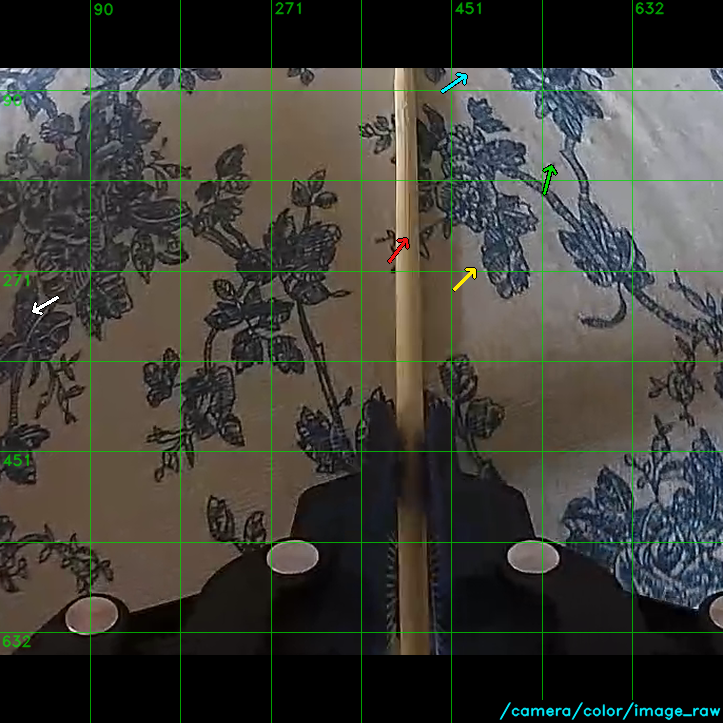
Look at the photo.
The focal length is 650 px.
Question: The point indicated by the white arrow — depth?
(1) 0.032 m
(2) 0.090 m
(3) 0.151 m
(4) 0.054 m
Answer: 3

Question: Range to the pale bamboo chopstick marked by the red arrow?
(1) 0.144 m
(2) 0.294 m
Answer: 1

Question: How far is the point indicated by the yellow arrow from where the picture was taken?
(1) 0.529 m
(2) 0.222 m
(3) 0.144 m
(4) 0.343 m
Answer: 3

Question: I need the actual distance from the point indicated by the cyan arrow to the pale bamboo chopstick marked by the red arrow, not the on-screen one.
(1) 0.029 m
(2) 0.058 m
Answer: 2

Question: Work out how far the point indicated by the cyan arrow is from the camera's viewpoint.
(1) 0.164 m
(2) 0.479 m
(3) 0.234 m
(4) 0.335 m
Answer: 1

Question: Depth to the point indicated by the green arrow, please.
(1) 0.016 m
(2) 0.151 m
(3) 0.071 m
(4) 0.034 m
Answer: 2

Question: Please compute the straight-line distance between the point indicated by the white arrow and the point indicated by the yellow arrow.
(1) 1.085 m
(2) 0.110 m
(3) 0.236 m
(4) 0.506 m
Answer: 2

